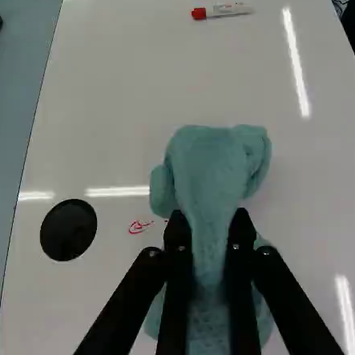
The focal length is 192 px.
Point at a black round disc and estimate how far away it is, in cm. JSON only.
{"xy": [68, 229], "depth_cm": 28.6}
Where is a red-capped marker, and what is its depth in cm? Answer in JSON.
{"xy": [220, 10], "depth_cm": 38.1}
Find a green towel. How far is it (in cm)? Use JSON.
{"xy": [211, 162], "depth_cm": 13.3}
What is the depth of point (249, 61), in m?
0.353
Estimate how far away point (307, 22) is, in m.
0.372
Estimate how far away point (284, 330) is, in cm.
9.9
